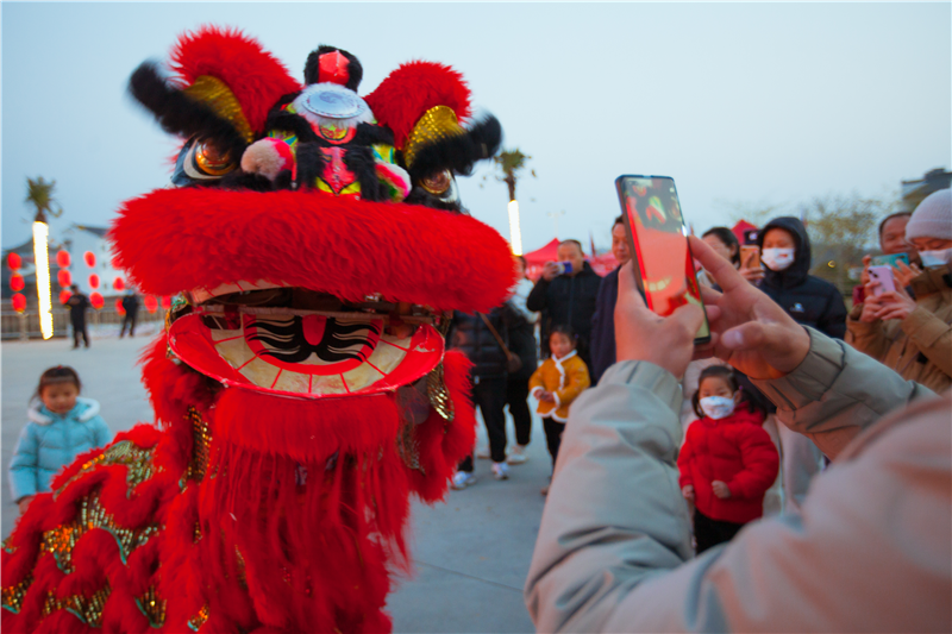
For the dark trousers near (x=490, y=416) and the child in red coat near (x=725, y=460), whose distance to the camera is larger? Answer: Looks like the dark trousers.
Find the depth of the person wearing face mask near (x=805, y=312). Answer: Around 321 cm.
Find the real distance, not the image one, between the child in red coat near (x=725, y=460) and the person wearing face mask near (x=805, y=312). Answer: roughly 84 cm
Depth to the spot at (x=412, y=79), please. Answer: Close to 181 cm.
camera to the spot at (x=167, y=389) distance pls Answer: About 168 cm.
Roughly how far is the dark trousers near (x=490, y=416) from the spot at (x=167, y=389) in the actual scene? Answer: Around 294 cm, point to point.
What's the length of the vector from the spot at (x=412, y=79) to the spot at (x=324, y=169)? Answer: Just about 38 cm.
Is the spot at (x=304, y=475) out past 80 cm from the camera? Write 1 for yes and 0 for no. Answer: 1
